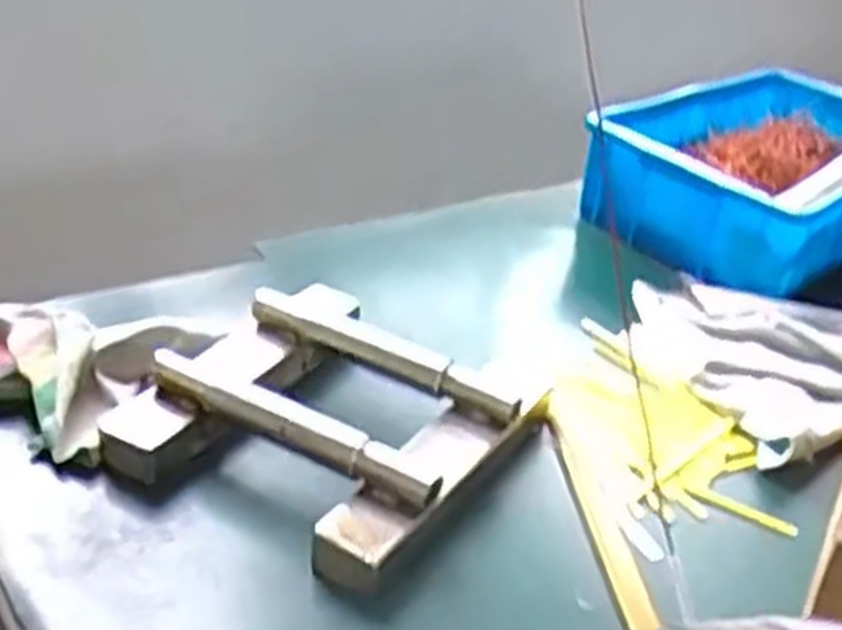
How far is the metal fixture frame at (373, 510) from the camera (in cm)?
62.9
